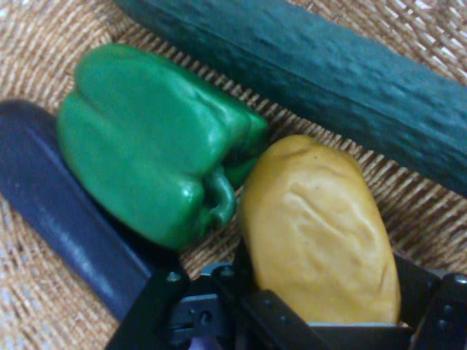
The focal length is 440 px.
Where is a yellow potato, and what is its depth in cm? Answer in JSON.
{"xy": [317, 233], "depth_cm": 13.3}
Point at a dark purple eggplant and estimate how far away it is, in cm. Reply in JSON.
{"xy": [52, 197], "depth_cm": 19.2}
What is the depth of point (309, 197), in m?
0.136
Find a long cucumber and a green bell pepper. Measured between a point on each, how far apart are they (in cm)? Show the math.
Long cucumber: at (350, 72), depth ≈ 16.3 cm
Green bell pepper: at (153, 139), depth ≈ 17.2 cm
Difference in the image plane ≈ 7.8 cm
Depth difference = 17.2 − 16.3 = 0.9 cm
Distance = √(difference in the image plane² + depth difference²) = √(7.8² + 0.9²) = 7.9 cm
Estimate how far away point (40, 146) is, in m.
0.193
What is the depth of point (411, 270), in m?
0.144
